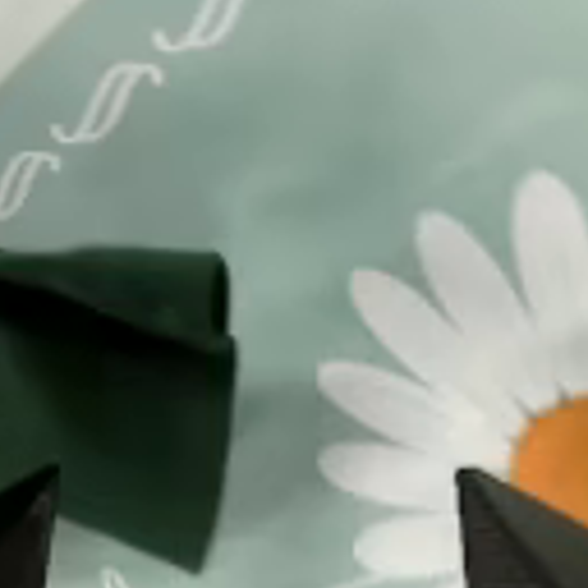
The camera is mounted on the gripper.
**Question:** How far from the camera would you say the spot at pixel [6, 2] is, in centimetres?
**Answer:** 22.7 cm from the camera.

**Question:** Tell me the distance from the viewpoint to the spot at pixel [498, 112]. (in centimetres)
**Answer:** I'd say 19.0 cm.

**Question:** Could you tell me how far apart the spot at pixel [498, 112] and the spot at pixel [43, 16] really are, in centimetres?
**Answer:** I get 10.0 cm.

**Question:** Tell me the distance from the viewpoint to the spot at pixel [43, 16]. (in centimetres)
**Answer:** Around 22.4 cm.

